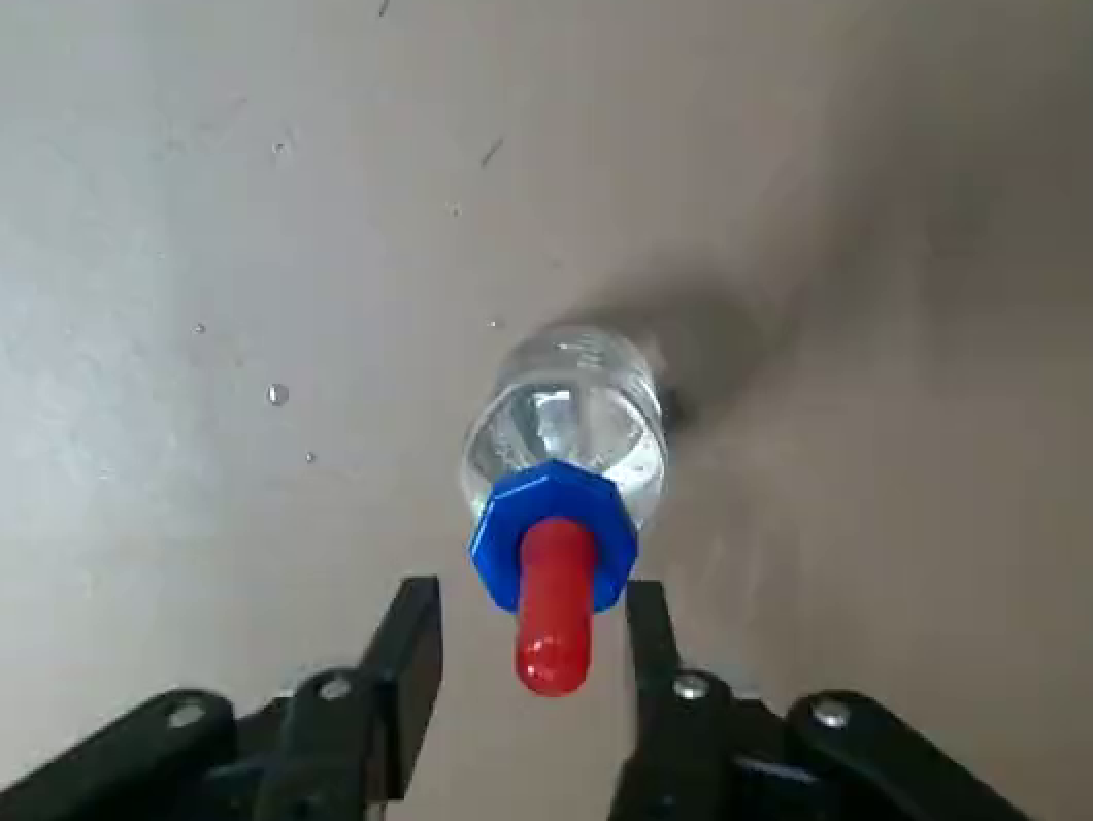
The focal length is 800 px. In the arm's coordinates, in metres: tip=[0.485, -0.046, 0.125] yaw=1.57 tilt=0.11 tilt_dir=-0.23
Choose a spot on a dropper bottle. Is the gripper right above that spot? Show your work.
Dropper bottle: pixel (559, 469)
Going straight down, the gripper lands at: (536, 617)
Gap right in the image ~ 0.004 m
Gap up in the image ~ 0.021 m
Image right, in the arm's axes = (cos(yaw), sin(yaw)) = (cos(1.57), sin(1.57)) = (0.001, 1.000)
Image up, in the arm's axes = (-sin(yaw), cos(yaw)) = (-1.000, 0.001)
Move = gap right * image right + gap up * image up = 0.004 * (0.001, 1.000) + 0.021 * (-1.000, 0.001) = (-0.021, 0.004) m
Target = tip + move = (0.485, -0.046) + (-0.021, 0.004) = (0.464, -0.042) m
Distance to move = sqrt((-0.021)**2 + 0.004**2) = 0.021 m
Lined up (within 0.02 m)? 0.021 >= 0.02, so no
